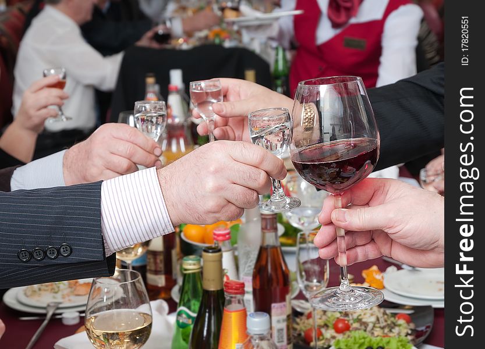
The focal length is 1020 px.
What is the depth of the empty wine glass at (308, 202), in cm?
149.5
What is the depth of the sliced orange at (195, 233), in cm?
146.2
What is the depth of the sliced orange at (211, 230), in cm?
145.6
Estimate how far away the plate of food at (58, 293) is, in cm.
139.5
